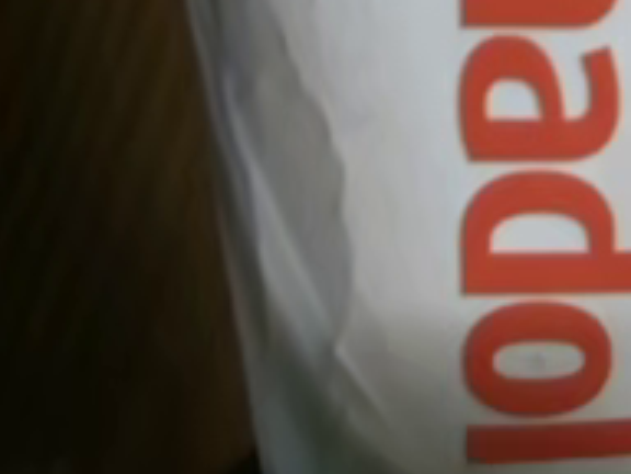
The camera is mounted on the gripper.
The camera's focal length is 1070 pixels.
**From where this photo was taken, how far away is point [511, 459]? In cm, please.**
Approx. 6.6 cm.

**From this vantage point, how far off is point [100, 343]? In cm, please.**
Approx. 15.8 cm.

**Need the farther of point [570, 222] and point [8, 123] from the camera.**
Point [8, 123].

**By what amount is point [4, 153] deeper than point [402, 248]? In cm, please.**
Approx. 9.2 cm.

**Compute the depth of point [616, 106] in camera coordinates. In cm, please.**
Approx. 5.8 cm.

